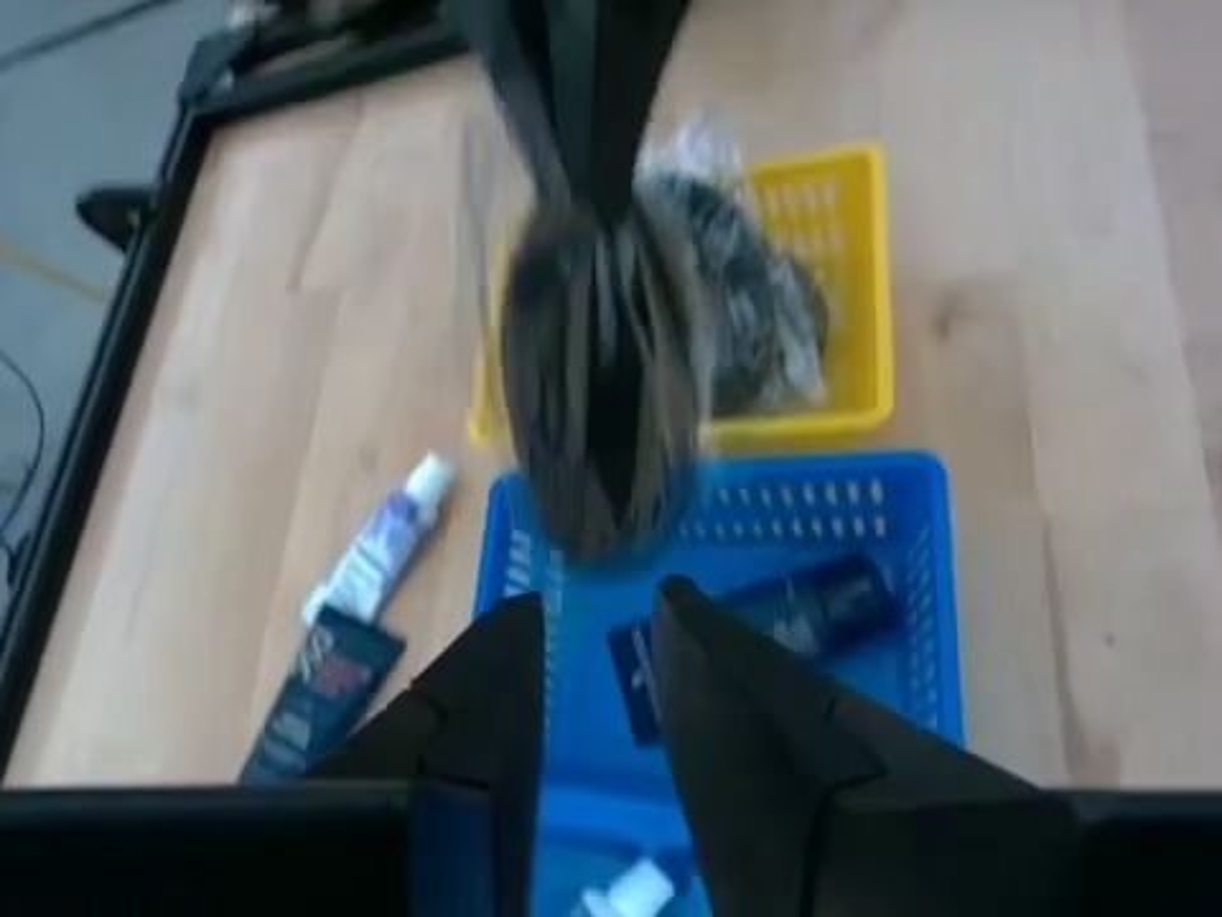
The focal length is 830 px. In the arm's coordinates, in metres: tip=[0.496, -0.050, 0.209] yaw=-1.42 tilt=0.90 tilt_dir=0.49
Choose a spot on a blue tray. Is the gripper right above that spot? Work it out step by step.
Blue tray: at (813, 548)
Going straight down, the gripper lands at: (784, 785)
Gap right in the image ≈ 0.023 m
Gap up in the image ≈ 0.080 m
Image right, in the arm's axes = (cos(yaw), sin(yaw)) = (cos(-1.42), sin(-1.42)) = (0.150, -0.989)
Image up, in the arm's axes = (-sin(yaw), cos(yaw)) = (0.989, 0.150)
Move = gap right × image right + gap up × image up = 0.023 × (0.150, -0.989) + 0.080 × (0.989, 0.150) = (0.083, -0.011) m
Goal = tip + move = (0.496, -0.050) + (0.083, -0.011) = (0.579, -0.061) m
Distance to move = √(0.083² + (-0.011)²) = 0.084 m
Lined up (within 0.02 m)? 0.084 ≥ 0.02, so no
